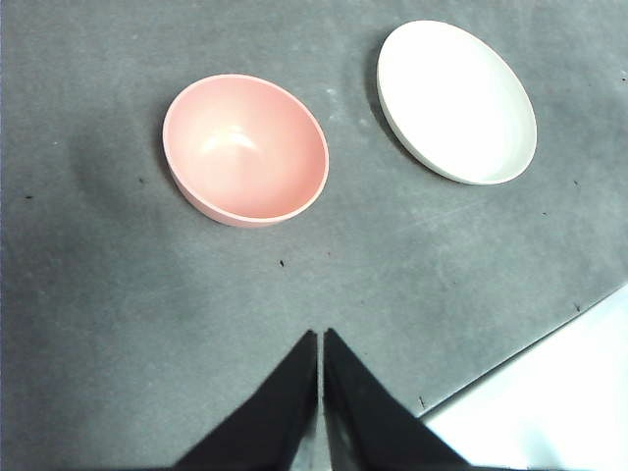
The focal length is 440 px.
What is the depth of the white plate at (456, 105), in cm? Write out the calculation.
True size: about 19.9 cm
Edges: (388, 37), (522, 171)
Apparent size = sqrt((522 - 388)^2 + (171 - 37)^2) = 190 px
Distance from the camera = focal length * true size / apparent size = 440 * 19.9 / 190 = 46.1 cm
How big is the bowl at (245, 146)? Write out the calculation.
True size: about 12.0 cm
Edges: (165, 150), (327, 150)
Apparent size = 327 - 165 = 162 px
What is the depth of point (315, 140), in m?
0.354
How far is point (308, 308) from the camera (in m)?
0.354
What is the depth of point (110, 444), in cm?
27.4
